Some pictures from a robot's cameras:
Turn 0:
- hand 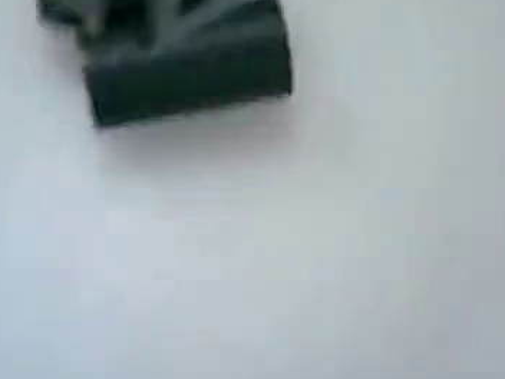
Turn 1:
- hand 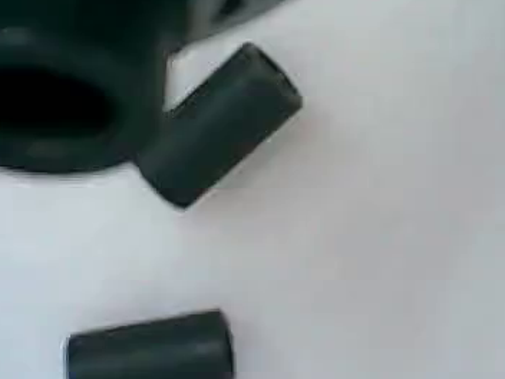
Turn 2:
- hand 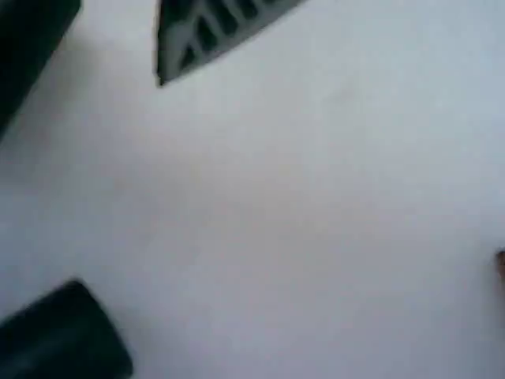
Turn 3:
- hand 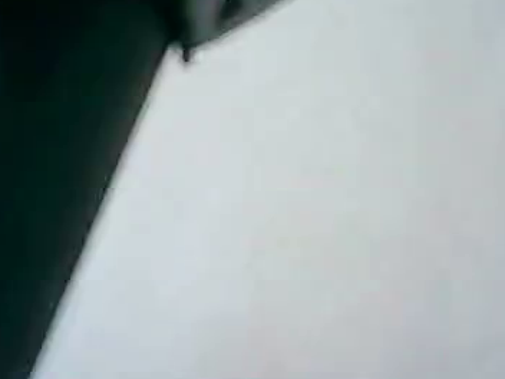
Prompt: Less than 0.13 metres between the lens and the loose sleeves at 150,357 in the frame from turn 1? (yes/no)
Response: no

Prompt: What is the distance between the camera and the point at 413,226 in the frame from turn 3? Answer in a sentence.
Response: Measured from the camera, the point at 413,226 in the frame from turn 3 is 0.228 metres away.

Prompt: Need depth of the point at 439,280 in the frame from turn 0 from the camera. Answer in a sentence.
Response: The distance between the lens and the point at 439,280 in the frame from turn 0 is 0.267 metres.

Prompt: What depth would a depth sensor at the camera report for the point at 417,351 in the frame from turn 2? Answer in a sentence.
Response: The distance between the lens and the point at 417,351 in the frame from turn 2 is 0.180 metres.

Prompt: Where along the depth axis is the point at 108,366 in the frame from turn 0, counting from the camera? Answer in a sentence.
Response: The point at 108,366 in the frame from turn 0 appears at a camera distance of 0.270 metres.

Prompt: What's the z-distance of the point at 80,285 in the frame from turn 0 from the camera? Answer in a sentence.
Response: The depth of the point at 80,285 in the frame from turn 0 is 0.275 metres.

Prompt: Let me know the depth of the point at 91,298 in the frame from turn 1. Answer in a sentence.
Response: The image puts the point at 91,298 in the frame from turn 1 at a depth of 0.318 metres.

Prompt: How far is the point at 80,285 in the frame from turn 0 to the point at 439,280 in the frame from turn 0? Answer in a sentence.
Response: The 3D distance between the point at 80,285 in the frame from turn 0 and the point at 439,280 in the frame from turn 0 comes to 0.149 metres.

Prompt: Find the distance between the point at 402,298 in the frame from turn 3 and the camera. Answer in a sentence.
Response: The camera is separated from the point at 402,298 in the frame from turn 3 by 0.231 metres.

